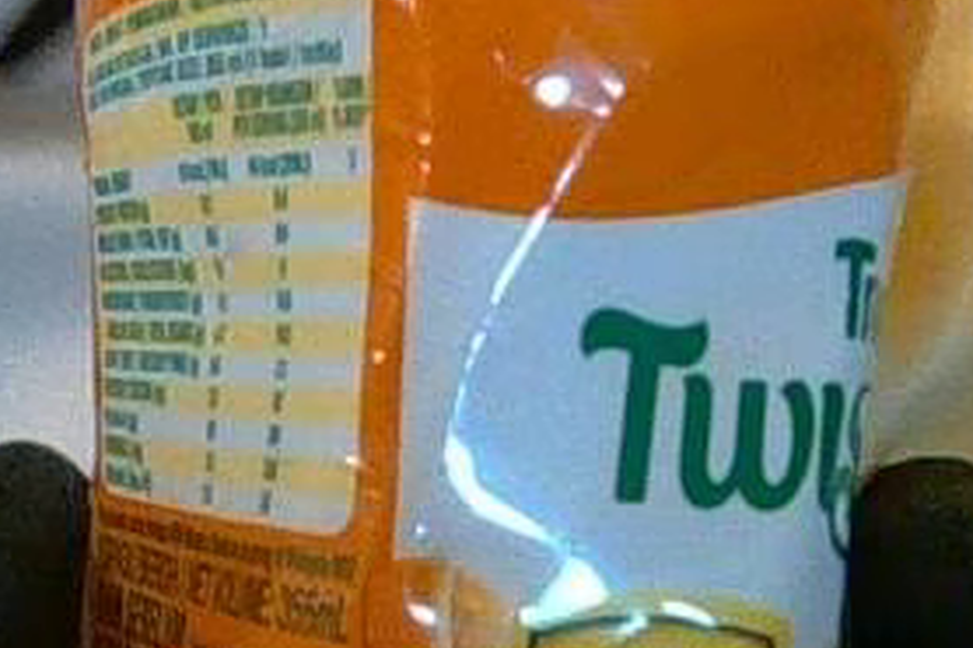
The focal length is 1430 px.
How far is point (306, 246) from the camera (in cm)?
7.7
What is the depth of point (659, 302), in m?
0.074
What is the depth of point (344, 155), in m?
0.076
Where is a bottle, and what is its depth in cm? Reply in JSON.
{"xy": [505, 5], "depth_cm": 7.4}
